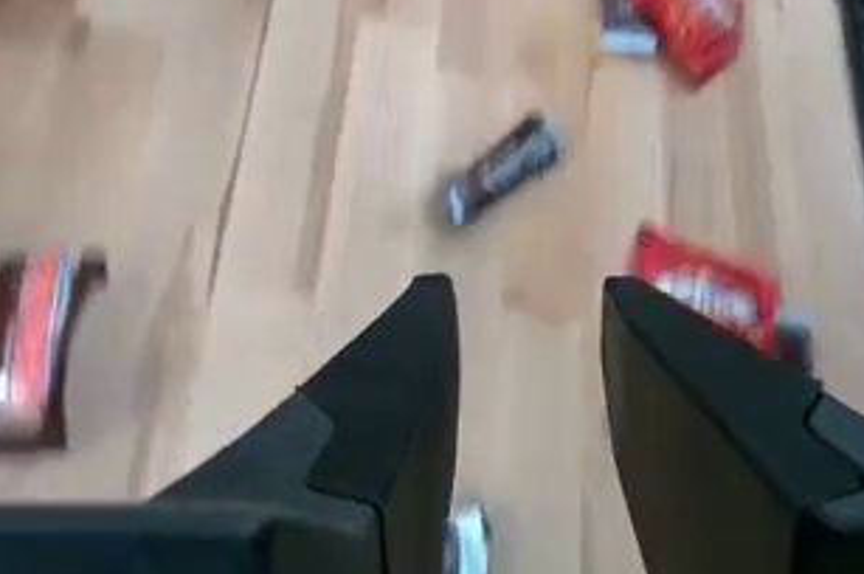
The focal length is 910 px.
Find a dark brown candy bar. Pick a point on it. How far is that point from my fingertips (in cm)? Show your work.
Where the fingertips would meet: at (534, 314), depth ~ 11.0 cm
Dark brown candy bar: at (12, 398), depth ~ 32.7 cm
Forward = object depth - fingertip depth = 32.7 - 11.0 = 21.7 cm
Right of the fingertips ~ -16.8 cm
Down from the fingertips ~ 6.8 cm
Straight-line distance = sqrt(forward**2 + right**2 + down**2) = sqrt(21.7**2 + (-16.8)**2 + 6.8**2) = 28.3 cm
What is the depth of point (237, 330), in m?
0.38
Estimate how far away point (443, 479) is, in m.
0.09
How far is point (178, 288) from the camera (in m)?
0.38
